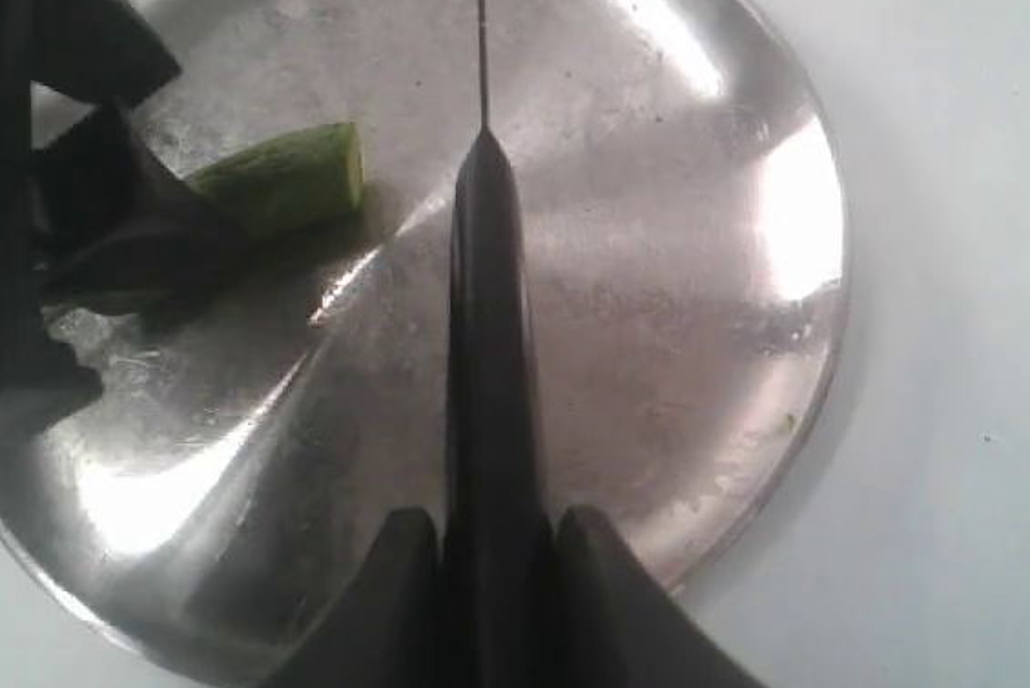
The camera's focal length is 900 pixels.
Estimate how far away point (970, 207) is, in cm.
27.0
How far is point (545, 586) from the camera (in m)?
0.113
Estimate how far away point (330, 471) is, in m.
0.247
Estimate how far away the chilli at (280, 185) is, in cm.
25.9
